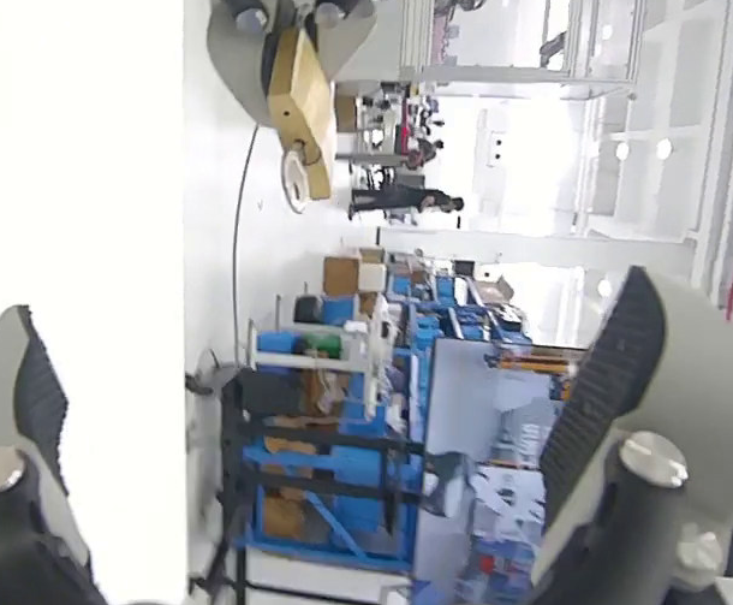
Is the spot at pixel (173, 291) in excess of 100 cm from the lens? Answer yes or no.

no

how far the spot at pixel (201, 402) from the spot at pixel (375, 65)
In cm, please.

205.2 cm

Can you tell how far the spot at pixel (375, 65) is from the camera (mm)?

3179 mm

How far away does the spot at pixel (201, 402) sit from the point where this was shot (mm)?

2577 mm

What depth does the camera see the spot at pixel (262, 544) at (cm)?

318.5 cm

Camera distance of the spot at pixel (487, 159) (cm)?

680.4 cm

